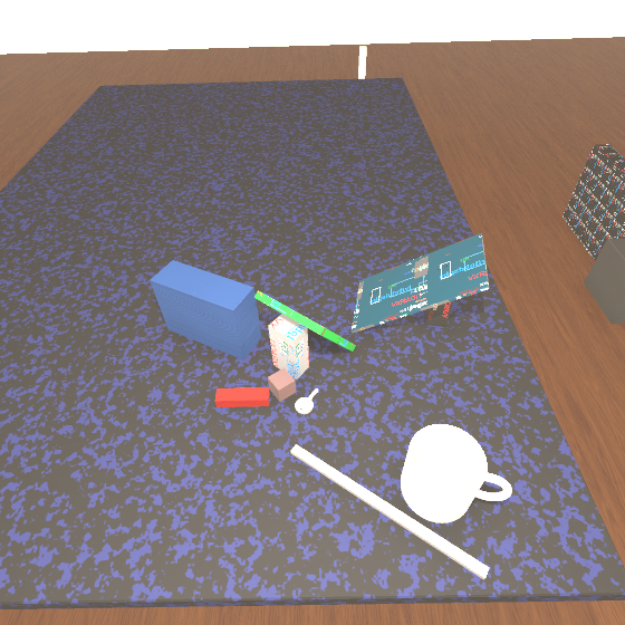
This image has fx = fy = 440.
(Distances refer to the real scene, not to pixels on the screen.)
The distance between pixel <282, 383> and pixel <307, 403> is 49 millimeters.
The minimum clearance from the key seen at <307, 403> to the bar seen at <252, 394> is 40 millimeters.
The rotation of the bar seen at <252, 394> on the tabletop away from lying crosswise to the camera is 1 deg.
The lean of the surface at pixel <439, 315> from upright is 0 deg.
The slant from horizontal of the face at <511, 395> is 0 deg.
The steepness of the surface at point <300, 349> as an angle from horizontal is 90 deg.
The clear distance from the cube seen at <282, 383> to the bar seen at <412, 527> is 79 millimeters.
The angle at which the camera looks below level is 45 deg.
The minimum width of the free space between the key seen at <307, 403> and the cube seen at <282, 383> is 15 millimeters.
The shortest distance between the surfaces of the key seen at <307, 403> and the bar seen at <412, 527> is 53 millimeters.
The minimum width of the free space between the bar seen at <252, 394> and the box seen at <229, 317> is 68 millimeters.
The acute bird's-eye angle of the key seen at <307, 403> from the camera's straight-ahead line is 28 deg.
